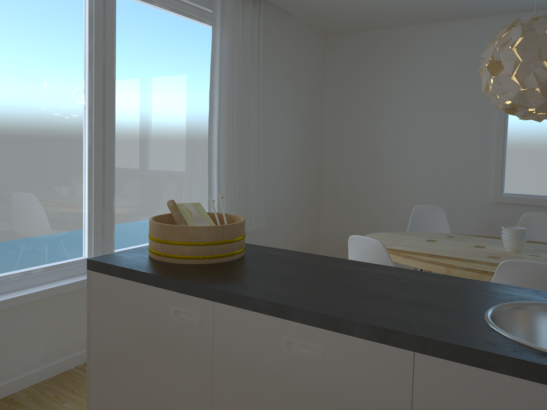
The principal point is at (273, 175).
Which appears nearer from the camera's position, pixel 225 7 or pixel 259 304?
pixel 259 304

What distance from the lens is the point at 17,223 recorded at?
2650mm

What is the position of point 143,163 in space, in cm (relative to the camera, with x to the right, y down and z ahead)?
(-93, -9, 341)

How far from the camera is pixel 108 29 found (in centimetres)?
305

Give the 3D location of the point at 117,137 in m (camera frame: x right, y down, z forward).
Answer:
(-1.06, -0.26, 3.20)

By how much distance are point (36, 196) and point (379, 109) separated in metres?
3.67

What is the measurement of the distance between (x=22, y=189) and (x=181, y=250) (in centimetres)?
147

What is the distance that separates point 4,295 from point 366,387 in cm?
217

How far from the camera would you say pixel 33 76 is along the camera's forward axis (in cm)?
268

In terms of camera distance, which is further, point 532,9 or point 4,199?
point 532,9

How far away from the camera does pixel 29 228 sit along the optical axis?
271cm

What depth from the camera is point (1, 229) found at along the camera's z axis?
8.46 feet

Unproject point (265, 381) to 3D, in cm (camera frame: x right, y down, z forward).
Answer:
(-2, 58, 133)

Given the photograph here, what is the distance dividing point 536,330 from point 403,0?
350 centimetres

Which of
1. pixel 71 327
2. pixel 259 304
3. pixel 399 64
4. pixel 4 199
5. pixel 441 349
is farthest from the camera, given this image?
pixel 399 64

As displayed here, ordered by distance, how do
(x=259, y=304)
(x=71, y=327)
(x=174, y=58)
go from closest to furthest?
(x=259, y=304) → (x=71, y=327) → (x=174, y=58)

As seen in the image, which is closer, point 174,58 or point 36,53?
point 36,53

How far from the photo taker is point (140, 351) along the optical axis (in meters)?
1.60

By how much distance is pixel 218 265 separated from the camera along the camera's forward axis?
1.69 metres

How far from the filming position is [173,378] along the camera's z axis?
152 centimetres

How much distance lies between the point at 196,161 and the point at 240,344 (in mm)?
2637

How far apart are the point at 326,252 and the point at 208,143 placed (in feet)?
8.10

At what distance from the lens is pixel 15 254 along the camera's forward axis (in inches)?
104
